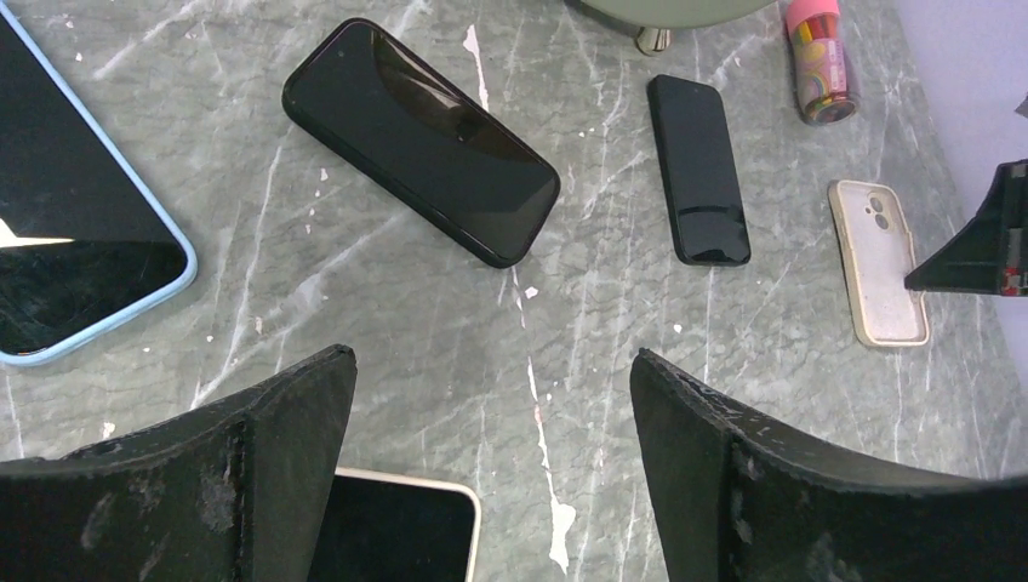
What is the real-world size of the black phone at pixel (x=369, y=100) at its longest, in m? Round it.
It measures roughly 0.15 metres.
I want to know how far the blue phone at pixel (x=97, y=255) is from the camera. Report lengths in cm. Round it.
Depth: 20 centimetres.
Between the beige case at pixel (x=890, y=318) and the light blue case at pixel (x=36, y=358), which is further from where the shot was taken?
It's the beige case.
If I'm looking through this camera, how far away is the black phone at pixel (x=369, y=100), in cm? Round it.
Roughly 27 centimetres from the viewpoint.
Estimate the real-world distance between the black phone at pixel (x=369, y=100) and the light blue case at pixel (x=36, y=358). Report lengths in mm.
It's about 180 millimetres.
